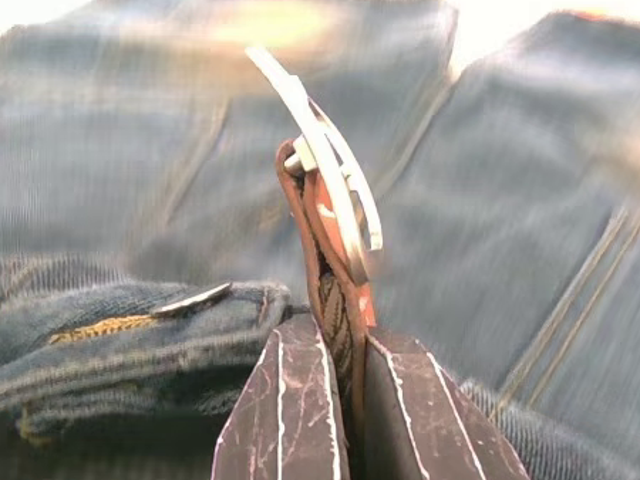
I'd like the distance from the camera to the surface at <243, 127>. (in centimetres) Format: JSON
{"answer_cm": 25.1}
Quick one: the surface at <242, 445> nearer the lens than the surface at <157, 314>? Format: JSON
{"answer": true}
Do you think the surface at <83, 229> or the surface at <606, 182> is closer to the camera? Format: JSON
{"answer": "surface at <83, 229>"}
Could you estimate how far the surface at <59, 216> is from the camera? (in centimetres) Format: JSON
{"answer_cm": 20.5}
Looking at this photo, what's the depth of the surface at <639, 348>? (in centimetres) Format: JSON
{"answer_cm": 17.3}
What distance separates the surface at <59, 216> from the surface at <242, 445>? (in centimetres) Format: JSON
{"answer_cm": 17.0}
